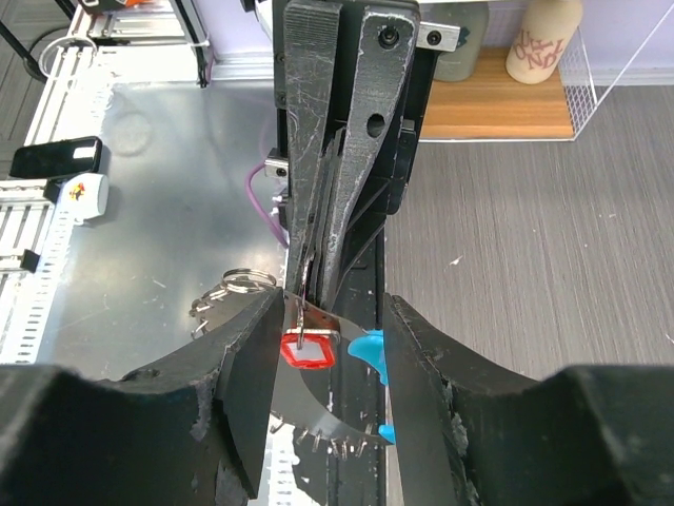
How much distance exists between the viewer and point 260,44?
2.374 ft

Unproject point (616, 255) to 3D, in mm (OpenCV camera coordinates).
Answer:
(390, 4, 573)

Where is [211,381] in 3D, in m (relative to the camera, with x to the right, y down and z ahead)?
(-0.022, 0.022, 0.070)

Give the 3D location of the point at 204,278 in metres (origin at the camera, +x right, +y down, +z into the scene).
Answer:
(-0.191, 0.037, 0.587)

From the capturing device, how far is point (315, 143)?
170 millimetres

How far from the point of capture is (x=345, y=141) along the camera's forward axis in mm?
168

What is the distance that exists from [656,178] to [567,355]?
1.044 ft

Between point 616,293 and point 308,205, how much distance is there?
0.55 metres

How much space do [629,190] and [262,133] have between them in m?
0.57

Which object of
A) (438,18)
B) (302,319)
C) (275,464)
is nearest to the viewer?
(302,319)

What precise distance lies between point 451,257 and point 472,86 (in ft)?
1.00

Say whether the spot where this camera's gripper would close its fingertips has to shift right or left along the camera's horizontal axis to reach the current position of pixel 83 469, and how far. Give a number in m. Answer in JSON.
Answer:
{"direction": "left", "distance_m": 0.022}

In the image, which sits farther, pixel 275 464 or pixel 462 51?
pixel 462 51

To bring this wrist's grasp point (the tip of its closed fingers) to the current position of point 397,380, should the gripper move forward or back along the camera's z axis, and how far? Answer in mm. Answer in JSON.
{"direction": "back", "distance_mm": 40}

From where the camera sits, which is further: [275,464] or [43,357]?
[43,357]

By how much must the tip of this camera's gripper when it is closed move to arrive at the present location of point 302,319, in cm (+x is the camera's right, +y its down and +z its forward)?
(-1.2, 0.9, 1.6)

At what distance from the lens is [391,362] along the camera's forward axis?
4.72 inches

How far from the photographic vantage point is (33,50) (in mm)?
1832

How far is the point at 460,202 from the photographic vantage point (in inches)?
24.21

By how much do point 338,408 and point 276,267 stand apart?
209 mm

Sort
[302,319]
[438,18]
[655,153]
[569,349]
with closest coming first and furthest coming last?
[302,319] → [569,349] → [438,18] → [655,153]

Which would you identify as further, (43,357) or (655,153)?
(655,153)

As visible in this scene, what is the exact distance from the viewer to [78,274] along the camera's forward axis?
0.60 meters

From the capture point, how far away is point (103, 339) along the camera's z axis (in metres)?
0.56

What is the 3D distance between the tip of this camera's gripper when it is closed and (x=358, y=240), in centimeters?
6.2

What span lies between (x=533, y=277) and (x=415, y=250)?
0.17 meters

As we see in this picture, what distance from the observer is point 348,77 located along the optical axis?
0.17 meters
